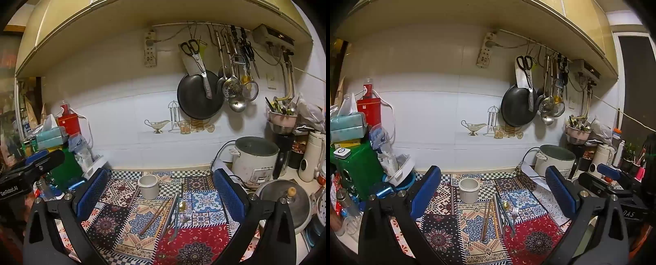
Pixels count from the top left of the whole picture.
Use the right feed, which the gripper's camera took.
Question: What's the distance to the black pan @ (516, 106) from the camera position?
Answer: approx. 59.6 cm

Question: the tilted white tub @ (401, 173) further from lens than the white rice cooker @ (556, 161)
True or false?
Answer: false

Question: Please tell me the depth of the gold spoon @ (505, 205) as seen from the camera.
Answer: approx. 49.4 cm

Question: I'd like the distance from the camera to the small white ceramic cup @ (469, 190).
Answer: approx. 46.1 cm

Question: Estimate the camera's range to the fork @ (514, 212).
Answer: approx. 45.8 cm

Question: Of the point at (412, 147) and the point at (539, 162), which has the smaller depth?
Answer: the point at (412, 147)

